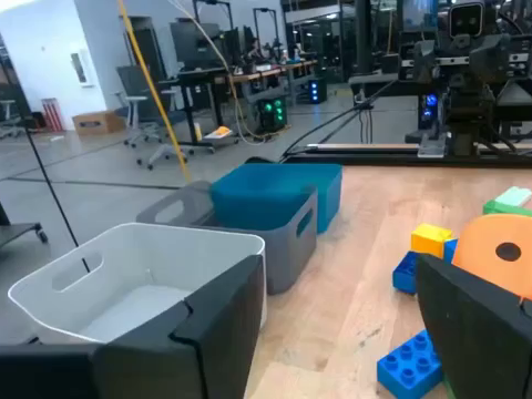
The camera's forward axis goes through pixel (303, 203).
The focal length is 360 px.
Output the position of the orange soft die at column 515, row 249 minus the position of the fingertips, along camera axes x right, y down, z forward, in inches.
(5.9, 0.6, 6.2)

